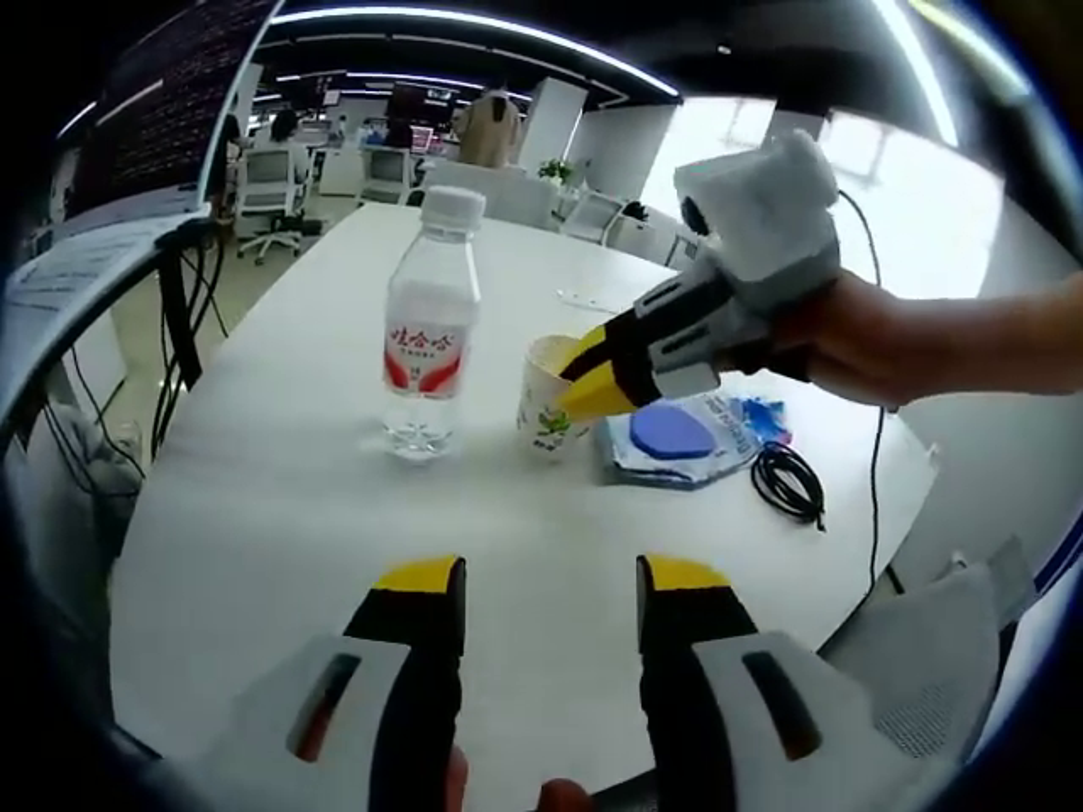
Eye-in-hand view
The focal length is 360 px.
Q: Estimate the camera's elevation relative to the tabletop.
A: About 0.196 metres.
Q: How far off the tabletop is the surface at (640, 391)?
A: About 0.109 metres.
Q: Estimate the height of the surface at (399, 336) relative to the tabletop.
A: About 0.097 metres.
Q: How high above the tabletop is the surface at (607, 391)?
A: About 0.099 metres.
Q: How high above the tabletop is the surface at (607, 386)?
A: About 0.101 metres.
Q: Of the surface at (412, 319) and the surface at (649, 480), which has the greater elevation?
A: The surface at (412, 319).
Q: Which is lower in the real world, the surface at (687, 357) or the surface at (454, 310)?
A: The surface at (454, 310).
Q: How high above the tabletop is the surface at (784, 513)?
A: About 0.000 metres.
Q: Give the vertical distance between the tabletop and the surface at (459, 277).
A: About 0.132 metres.
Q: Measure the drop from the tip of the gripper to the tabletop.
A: About 0.085 metres.
